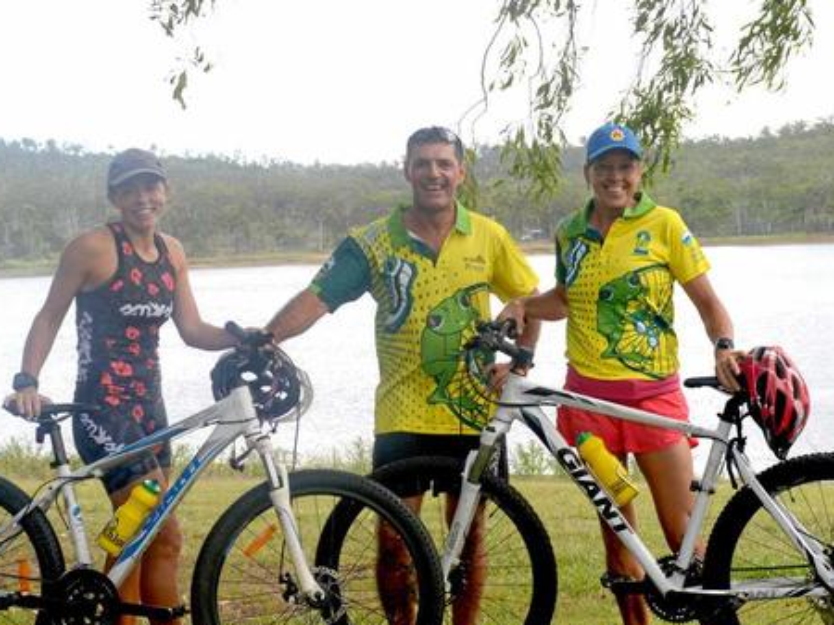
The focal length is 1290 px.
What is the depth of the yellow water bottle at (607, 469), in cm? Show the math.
Endpoints: (581, 433), (632, 502)
Real size: about 27.7 cm
Size in pixels = sqrt((632 - 581)^2 + (502 - 433)^2) = 86 px
Depth = focal length * real size / size in pixels = 1290 * 27.7 / 86 = 415.5 cm
